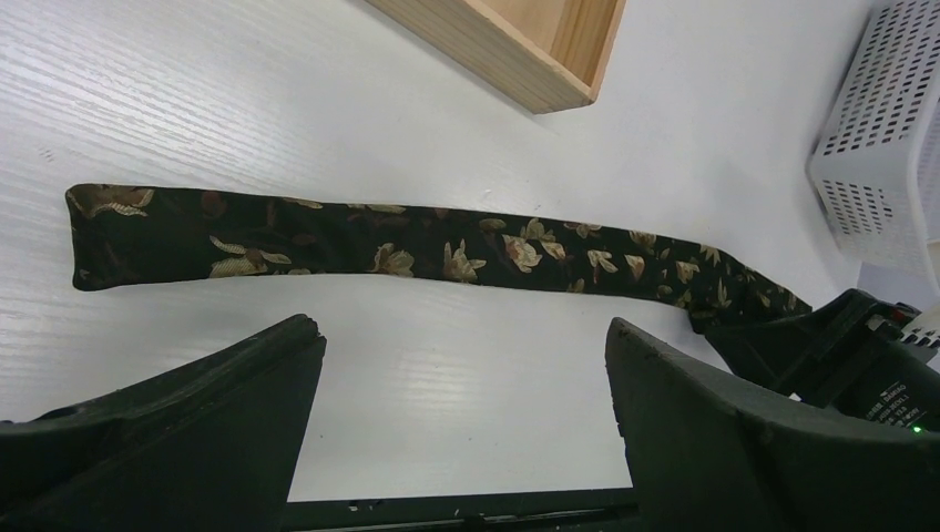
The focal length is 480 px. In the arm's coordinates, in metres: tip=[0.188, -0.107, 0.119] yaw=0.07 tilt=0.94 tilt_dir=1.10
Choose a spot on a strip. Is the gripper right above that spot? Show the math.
Strip: at (154, 235)
Going straight down, the gripper lands at: (338, 281)
Offset right in the image ≈ -0.076 m
Offset up in the image ≈ 0.025 m
Image right, in the arm's axes = (cos(yaw), sin(yaw)) = (cos(0.07), sin(0.07)) = (0.998, 0.070)
Image up, in the arm's axes = (-sin(yaw), cos(yaw)) = (-0.070, 0.998)
Move = offset right · image right + offset up · image up = -0.076 · (0.998, 0.070) + 0.025 · (-0.070, 0.998) = (-0.078, 0.020) m
Target = tip + move = (0.188, -0.107) + (-0.078, 0.020) = (0.110, -0.087) m
Distance to move = √((-0.078)² + 0.020²) = 0.081 m
Lined up (within 0.02 m)? 0.081 ≥ 0.02, so no
